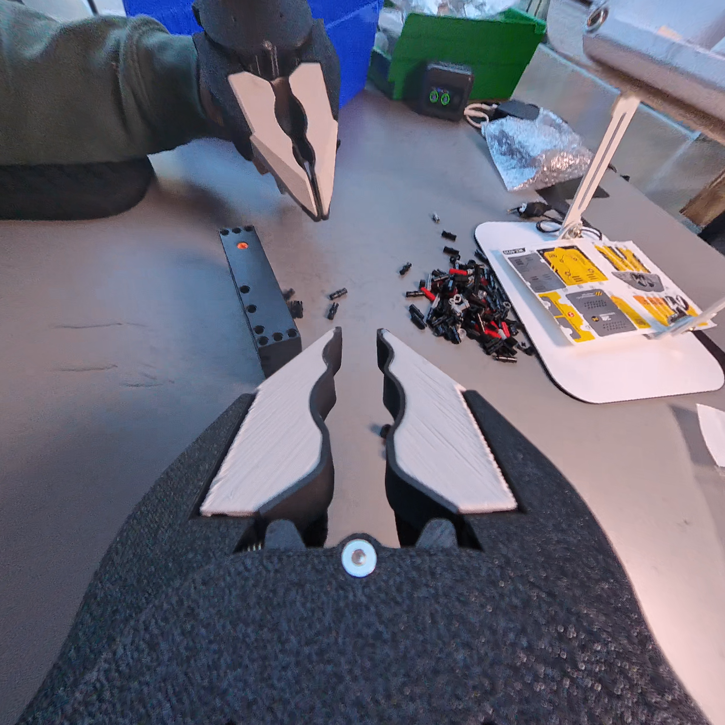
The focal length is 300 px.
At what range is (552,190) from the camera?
1.360ft

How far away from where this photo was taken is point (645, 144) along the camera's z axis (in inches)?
99.58

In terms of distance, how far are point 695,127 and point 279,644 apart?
0.30 m

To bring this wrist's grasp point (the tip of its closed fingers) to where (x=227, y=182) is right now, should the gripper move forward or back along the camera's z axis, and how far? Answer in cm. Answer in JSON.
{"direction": "forward", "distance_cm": 18.1}

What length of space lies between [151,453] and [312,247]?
216 millimetres

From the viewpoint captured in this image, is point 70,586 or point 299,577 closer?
point 299,577

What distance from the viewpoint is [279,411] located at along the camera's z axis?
88mm

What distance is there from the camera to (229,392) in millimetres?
206

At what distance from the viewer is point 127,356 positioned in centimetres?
21.1

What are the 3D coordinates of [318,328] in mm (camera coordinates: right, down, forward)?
(-35, -27, 244)

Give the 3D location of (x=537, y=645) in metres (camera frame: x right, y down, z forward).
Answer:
(0.024, 0.039, 0.043)

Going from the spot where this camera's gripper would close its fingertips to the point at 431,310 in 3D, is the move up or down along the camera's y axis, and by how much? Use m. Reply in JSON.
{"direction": "up", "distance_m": 0.030}

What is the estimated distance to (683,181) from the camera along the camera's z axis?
2217 mm

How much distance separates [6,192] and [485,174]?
51.0 cm

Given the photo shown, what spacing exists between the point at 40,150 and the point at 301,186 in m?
0.24

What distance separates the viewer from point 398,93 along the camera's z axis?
1.681 feet

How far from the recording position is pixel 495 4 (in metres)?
0.51

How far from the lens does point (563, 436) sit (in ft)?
0.71

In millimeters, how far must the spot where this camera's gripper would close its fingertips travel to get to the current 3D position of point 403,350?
40

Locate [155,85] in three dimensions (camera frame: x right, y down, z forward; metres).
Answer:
(-0.170, -0.228, 0.250)

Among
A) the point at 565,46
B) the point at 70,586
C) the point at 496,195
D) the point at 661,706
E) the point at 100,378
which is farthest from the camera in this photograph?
the point at 496,195

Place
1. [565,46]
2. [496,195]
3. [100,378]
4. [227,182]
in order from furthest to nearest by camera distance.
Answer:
[496,195] > [227,182] > [565,46] > [100,378]

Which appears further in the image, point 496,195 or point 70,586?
point 496,195

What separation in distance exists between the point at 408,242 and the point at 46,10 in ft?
13.58

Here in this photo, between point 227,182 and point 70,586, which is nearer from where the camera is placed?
point 70,586

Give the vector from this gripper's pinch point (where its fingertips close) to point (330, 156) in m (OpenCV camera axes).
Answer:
(-0.022, -0.127, 0.056)

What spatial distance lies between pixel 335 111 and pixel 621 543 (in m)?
0.33
